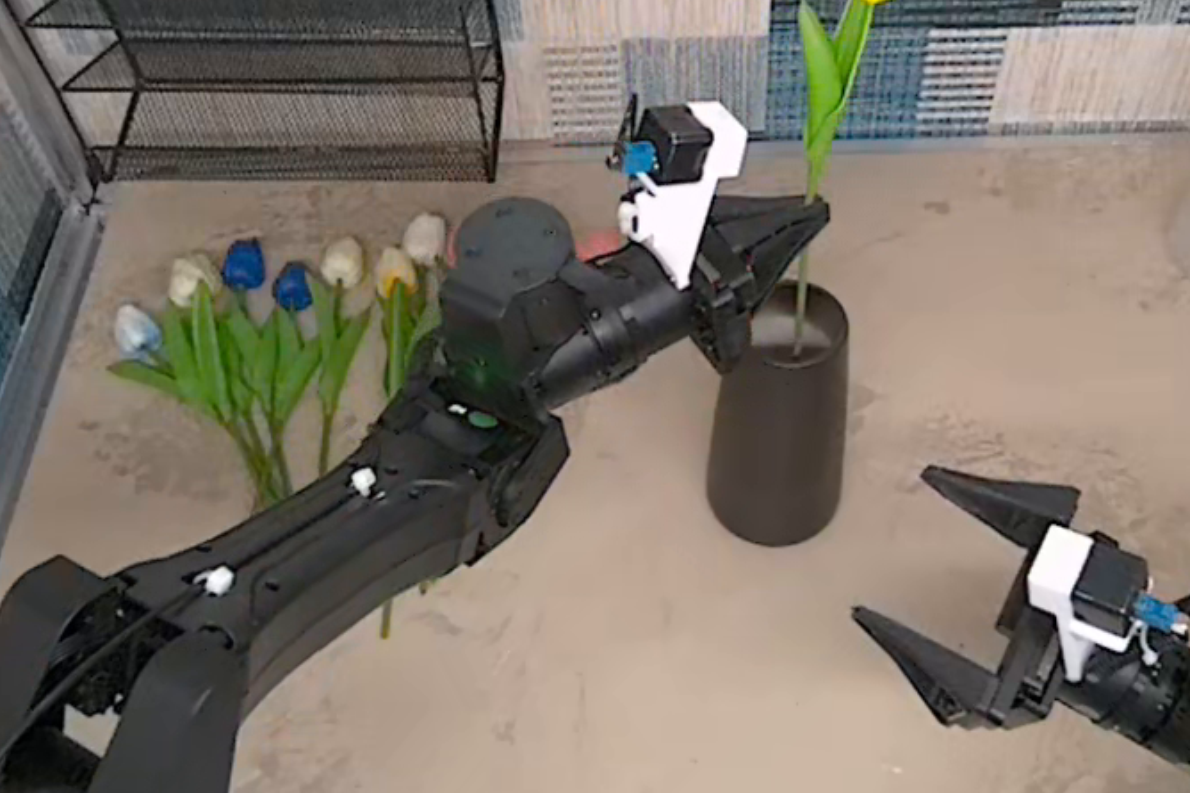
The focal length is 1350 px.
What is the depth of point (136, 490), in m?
1.017
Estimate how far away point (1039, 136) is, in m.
1.295
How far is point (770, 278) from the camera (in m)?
0.757
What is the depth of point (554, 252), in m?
0.637
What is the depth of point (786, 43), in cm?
120.6
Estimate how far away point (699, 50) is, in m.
1.205
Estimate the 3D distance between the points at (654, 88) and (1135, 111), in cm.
45.8
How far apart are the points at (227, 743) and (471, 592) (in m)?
0.486
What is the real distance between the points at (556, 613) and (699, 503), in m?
0.133
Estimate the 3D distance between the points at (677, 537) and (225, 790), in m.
0.513
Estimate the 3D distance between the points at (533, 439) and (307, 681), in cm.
36.4
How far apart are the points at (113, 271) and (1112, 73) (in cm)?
90.9
